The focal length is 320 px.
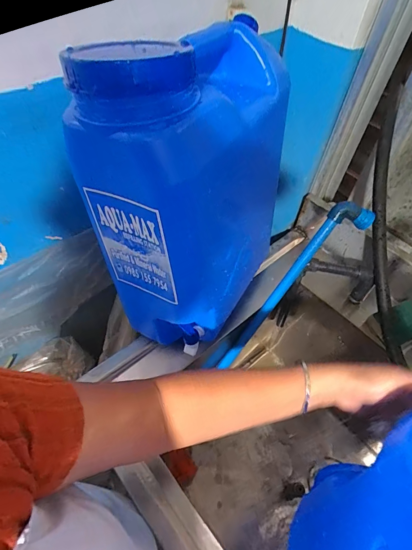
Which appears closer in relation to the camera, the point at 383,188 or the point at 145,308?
the point at 145,308

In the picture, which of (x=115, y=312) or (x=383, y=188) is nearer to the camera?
(x=383, y=188)

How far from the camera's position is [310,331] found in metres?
0.973

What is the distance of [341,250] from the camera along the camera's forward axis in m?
0.715

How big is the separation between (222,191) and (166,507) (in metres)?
0.417

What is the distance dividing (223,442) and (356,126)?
31.32 inches

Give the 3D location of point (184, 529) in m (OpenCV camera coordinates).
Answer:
(-0.028, 0.332, 0.420)

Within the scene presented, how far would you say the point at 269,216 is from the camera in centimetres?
60.6

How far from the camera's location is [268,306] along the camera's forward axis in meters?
0.638

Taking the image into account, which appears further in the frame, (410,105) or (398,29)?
(410,105)

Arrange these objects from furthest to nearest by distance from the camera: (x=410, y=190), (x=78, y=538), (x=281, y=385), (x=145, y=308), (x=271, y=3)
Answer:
(x=410, y=190) > (x=271, y=3) > (x=145, y=308) > (x=281, y=385) > (x=78, y=538)

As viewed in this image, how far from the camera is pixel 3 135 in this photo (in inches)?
16.65

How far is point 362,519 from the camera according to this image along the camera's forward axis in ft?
0.973

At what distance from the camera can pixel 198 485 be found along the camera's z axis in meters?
0.765

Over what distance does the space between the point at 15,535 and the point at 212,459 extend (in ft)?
2.319

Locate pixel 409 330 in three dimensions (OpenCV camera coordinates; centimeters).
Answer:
(39.4, 10.6, 62.1)

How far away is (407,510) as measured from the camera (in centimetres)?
25.7

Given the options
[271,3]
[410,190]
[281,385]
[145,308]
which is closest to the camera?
[281,385]

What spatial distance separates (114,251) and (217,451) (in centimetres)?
62.3

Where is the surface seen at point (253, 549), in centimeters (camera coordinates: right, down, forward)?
(10.4, 60.0, 70.4)

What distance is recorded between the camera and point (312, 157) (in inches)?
27.27

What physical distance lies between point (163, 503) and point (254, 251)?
40.3 centimetres

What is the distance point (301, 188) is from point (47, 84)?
1.808 feet
